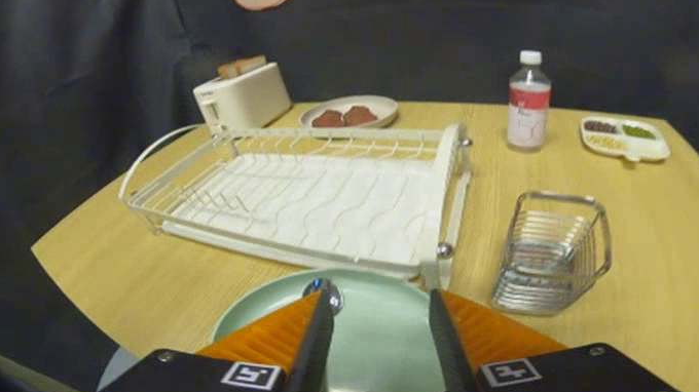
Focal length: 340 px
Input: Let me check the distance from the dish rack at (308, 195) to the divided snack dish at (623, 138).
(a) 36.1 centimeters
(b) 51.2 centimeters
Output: (b)
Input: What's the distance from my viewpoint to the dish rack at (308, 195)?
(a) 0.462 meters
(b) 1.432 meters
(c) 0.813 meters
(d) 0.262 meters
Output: (a)
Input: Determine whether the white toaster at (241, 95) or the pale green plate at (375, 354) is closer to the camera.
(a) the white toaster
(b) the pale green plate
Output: (b)
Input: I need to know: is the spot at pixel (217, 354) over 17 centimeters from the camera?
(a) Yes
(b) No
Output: (b)
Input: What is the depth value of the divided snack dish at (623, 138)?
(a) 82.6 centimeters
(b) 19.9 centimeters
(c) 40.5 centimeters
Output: (c)
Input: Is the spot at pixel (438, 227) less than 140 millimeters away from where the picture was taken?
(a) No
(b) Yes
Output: (a)
